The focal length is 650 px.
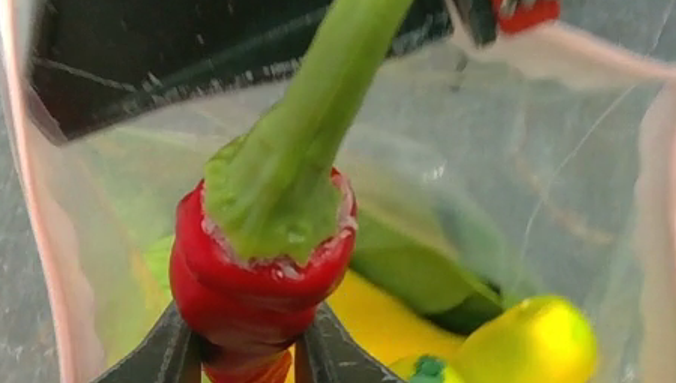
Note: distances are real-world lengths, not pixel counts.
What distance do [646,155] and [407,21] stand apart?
1.098 feet

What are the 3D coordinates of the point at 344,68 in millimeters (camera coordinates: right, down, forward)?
(1, -15, 81)

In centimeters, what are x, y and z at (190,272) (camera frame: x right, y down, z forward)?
(-2.4, 1.3, 10.2)

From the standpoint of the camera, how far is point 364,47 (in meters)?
0.080

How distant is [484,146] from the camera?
1.389 feet

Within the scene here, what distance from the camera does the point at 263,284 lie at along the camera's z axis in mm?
95

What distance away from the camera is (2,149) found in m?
0.554

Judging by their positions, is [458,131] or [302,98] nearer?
[302,98]

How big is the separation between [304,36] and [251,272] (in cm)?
4.0

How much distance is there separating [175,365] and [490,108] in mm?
368

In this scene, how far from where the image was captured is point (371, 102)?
1.515ft

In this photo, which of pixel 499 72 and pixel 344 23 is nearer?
pixel 344 23

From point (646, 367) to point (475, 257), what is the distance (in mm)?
102

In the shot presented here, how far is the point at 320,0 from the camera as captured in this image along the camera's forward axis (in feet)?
0.346

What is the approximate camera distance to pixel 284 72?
0.111 m

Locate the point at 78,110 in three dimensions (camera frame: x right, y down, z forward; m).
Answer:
(-0.049, -0.015, 0.118)

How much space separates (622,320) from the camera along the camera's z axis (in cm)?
34.8

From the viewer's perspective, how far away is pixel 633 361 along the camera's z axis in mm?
336

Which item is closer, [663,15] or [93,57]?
[93,57]

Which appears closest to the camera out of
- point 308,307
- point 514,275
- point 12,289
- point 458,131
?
point 308,307

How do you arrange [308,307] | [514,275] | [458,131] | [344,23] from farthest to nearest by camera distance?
[458,131]
[514,275]
[308,307]
[344,23]

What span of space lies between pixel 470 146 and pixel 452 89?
4.6 cm

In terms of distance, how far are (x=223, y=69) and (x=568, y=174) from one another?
1.067ft
